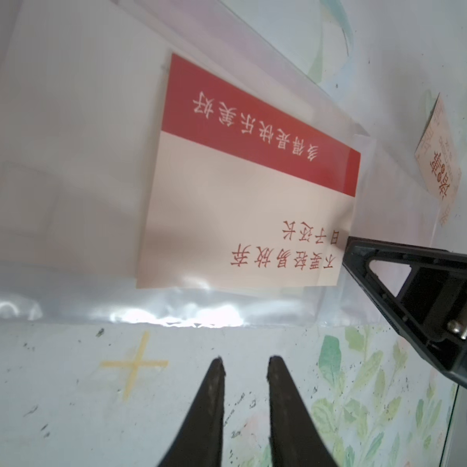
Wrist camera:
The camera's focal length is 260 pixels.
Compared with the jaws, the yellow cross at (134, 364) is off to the left.
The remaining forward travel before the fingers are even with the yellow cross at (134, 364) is 2.4 cm.
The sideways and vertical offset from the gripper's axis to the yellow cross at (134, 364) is 5.7 cm left and 2.7 cm down.
